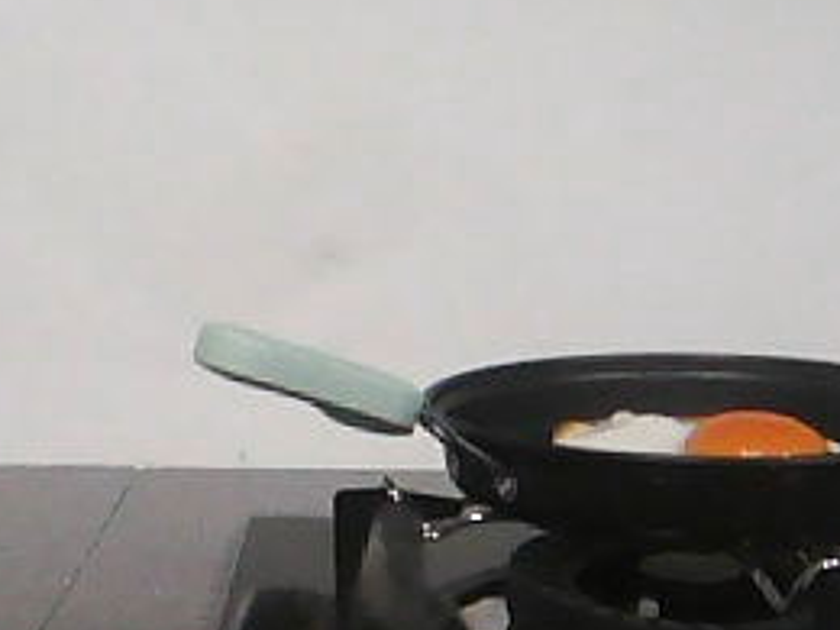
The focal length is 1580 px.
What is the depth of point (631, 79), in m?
0.723
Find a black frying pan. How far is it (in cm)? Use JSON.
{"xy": [789, 495], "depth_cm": 39.7}
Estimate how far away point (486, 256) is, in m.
0.740
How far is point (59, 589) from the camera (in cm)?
58.5
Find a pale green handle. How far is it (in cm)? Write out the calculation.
Pixel: (373, 399)
Opposite edges: (199, 342), (417, 414)
Size in pixels = √((417 - 199)² + (414 - 342)²) = 230 px
True size ≈ 6.1 cm
Distance from the camera = focal length · true size / size in pixels = 1580 · 6.1 / 230 = 41.9 cm
